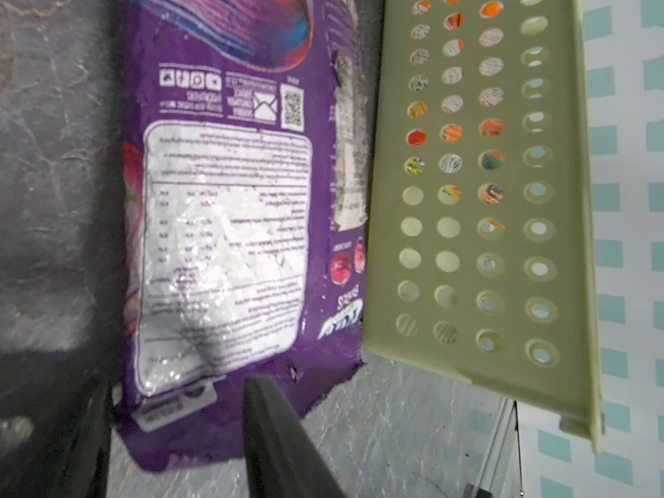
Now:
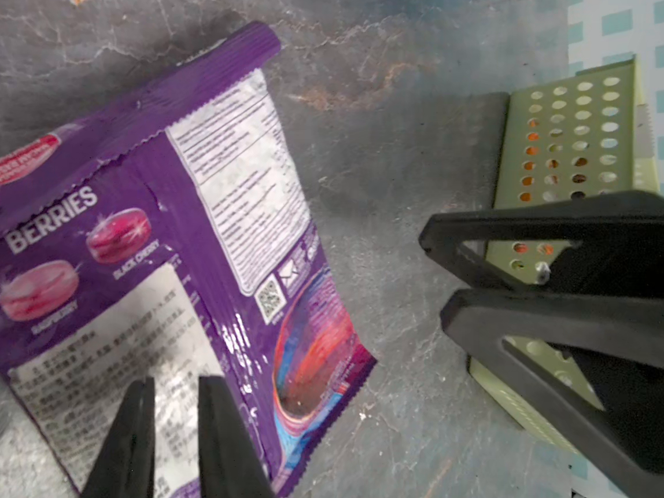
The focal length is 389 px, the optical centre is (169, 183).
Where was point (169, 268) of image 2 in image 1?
moved
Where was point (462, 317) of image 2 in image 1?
moved
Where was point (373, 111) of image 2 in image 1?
out of view
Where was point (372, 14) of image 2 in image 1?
out of view
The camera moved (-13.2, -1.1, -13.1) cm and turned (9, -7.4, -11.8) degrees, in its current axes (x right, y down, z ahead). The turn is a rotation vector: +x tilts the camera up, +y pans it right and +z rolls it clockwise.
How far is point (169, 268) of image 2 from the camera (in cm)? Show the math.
In image 1: it moved, so can't triangulate
Depth ≈ 11.1 cm
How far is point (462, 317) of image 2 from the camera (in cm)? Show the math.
In image 1: it moved, so can't triangulate
Depth ≈ 13.2 cm
